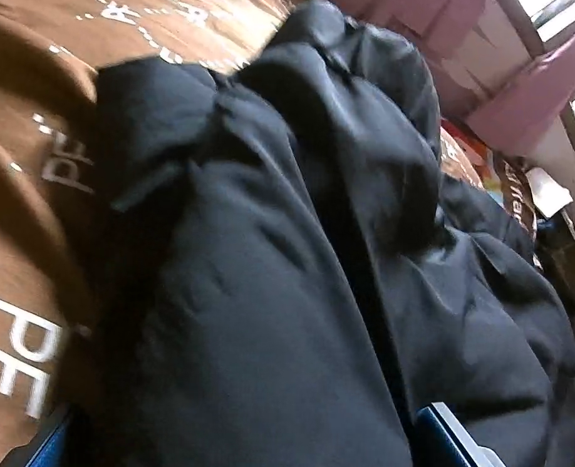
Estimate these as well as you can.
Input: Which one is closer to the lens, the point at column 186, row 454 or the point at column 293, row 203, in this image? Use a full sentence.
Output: Between the point at column 186, row 454 and the point at column 293, row 203, the one that comes first in depth is the point at column 186, row 454.
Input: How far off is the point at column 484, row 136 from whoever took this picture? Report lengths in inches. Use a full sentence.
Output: The distance from the camera to the point at column 484, row 136 is 48.4 inches.
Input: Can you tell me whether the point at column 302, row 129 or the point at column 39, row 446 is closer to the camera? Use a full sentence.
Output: Between the point at column 302, row 129 and the point at column 39, row 446, the lens is nearest to the point at column 39, row 446.
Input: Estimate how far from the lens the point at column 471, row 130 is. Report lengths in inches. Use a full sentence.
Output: The point at column 471, row 130 appears at a camera distance of 48.1 inches.
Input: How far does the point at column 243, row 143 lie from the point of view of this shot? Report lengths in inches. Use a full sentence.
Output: Looking through the camera, the point at column 243, row 143 is about 4.2 inches away.
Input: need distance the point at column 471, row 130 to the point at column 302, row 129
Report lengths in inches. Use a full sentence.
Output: Going straight from the point at column 471, row 130 to the point at column 302, row 129 covers 52.1 inches.
